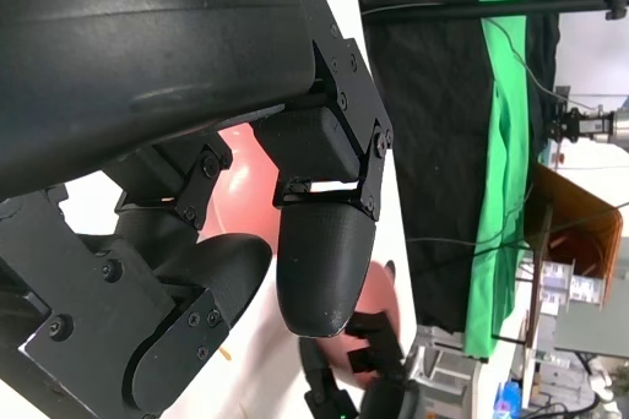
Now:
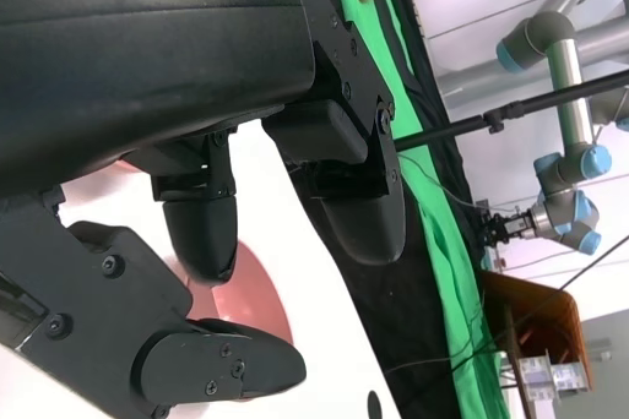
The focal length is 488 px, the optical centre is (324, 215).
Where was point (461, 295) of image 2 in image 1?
[507, 186]
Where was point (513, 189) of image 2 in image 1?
[603, 82]
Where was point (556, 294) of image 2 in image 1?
[606, 212]
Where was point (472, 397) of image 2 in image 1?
[485, 283]
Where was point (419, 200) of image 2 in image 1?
[497, 77]
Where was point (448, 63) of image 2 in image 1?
out of view
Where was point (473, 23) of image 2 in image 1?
out of view
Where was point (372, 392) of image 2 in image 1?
[390, 260]
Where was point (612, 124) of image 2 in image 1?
out of view
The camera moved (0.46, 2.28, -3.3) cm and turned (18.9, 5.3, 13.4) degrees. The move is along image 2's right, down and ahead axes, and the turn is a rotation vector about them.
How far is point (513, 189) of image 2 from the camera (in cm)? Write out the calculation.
Match in image 1: (603, 82)
Lens distortion: small
With the camera's turn undone = (603, 82) rotated by (-18.9, -5.3, -13.4) degrees = (517, 197)
Shift in y = 197 - 189 = 8 px, too small to triangulate
Estimated depth ≈ 182.6 cm
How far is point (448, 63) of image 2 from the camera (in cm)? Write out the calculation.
Match in image 1: out of view, so can't triangulate
Estimated depth ≈ 185.0 cm
